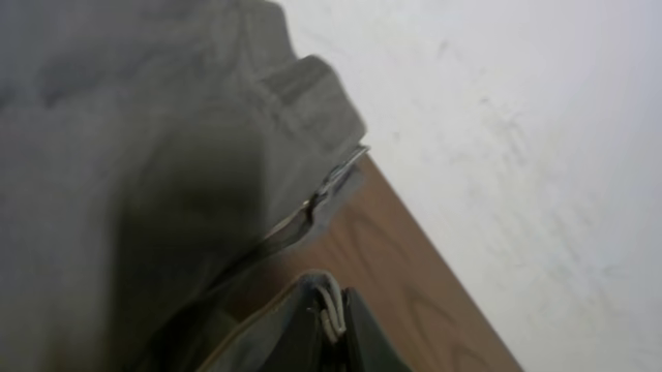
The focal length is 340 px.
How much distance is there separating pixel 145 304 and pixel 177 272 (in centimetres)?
1.6

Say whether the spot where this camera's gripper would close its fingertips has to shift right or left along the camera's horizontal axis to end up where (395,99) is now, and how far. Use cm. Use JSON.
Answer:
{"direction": "right", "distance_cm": 6.8}

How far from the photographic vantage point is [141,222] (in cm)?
13.7

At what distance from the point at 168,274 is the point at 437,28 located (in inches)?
11.94

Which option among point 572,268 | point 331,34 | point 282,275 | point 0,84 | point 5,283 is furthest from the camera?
point 572,268

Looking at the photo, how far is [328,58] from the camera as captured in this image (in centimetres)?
36.9

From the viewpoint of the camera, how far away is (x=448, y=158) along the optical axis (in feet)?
1.221

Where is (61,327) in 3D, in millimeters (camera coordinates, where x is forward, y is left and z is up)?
(113, 92, -48)

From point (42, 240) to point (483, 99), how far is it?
0.343 m

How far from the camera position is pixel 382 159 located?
0.406 m

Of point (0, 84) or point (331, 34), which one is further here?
point (331, 34)

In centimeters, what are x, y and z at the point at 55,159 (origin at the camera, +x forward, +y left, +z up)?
(13.3, 11.2, 1.1)

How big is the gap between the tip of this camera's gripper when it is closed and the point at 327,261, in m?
0.198

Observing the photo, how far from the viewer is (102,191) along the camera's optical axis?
0.134m

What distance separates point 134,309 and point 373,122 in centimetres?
31.1

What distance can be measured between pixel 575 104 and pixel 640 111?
0.157 ft

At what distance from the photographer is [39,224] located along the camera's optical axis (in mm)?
122

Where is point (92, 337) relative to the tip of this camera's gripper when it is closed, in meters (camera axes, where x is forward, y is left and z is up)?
(0.020, 0.083, -0.019)

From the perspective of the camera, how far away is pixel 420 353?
335 millimetres

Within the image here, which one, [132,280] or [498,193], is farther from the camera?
[498,193]

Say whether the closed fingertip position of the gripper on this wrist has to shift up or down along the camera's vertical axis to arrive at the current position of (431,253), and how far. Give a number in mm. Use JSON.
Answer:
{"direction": "down", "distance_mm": 52}

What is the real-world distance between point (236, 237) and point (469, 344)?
0.367 metres

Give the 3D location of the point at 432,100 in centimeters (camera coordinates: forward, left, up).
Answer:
(34.8, -10.3, 8.9)

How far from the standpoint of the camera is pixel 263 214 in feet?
0.572

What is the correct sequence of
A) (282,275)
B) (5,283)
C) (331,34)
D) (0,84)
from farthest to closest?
(331,34)
(282,275)
(0,84)
(5,283)

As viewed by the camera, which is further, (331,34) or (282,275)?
(331,34)

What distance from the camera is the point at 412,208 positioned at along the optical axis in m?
0.424
